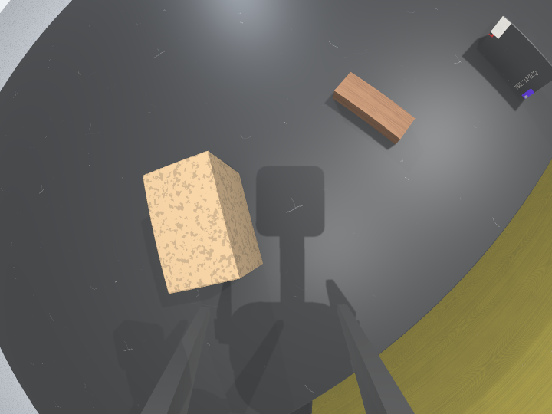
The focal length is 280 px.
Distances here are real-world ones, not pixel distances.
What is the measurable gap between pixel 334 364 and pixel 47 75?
553 millimetres

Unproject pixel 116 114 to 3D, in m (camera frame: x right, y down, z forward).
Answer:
(-0.184, -0.106, 0.277)

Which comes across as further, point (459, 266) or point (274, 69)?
point (274, 69)

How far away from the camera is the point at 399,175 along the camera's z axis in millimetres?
230

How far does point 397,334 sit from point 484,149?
195mm

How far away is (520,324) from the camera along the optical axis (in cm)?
39.8

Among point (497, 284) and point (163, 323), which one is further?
point (497, 284)

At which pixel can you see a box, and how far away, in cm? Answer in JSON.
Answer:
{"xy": [201, 223], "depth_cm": 17.0}

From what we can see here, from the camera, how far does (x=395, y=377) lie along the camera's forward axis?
609 millimetres

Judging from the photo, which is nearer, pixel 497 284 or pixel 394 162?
pixel 394 162

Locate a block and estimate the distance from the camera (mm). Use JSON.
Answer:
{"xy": [373, 107], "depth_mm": 222}

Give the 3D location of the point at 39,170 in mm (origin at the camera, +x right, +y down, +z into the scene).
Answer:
(-328, -50, 293)

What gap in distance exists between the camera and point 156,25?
11.10 inches

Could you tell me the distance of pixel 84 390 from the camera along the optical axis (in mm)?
259

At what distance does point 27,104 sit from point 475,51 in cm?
63.3

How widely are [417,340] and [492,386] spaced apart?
360mm

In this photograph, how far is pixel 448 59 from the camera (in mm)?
230

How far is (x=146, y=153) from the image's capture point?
0.872 ft

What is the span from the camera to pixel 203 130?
25.9 centimetres
